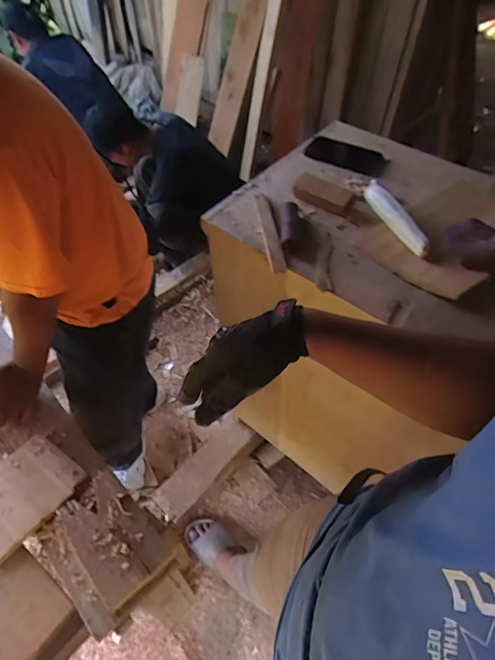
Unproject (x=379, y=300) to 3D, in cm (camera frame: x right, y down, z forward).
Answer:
(21.9, -4.9, 72.2)

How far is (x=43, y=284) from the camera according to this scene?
0.665 meters

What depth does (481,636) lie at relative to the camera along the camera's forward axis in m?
0.236

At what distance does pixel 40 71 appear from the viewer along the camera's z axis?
2.307 m

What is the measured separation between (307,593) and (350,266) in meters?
0.511

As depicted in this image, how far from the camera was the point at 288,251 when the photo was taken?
2.511ft

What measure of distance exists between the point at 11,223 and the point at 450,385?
0.577m

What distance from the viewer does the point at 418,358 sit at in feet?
1.434

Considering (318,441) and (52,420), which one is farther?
(318,441)

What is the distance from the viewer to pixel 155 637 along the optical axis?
1249 millimetres

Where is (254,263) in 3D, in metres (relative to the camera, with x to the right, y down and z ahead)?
(0.013, -0.120, 0.785)

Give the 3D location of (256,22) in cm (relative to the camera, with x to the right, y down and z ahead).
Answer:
(4.6, -157.3, 222.4)

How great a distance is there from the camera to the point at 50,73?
2.321m

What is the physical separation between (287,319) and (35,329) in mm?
618

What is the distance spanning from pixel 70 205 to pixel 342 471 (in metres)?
0.852

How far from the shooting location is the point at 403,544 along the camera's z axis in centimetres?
31.6

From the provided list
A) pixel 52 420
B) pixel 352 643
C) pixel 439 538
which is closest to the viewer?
pixel 439 538

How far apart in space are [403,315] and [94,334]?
64.9 centimetres

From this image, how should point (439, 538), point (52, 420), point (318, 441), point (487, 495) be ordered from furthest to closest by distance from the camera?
point (318, 441)
point (52, 420)
point (439, 538)
point (487, 495)

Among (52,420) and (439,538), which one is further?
(52,420)

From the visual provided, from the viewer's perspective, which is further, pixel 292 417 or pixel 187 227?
pixel 187 227

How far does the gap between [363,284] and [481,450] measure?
484 mm

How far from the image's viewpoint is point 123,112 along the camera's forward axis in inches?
95.58
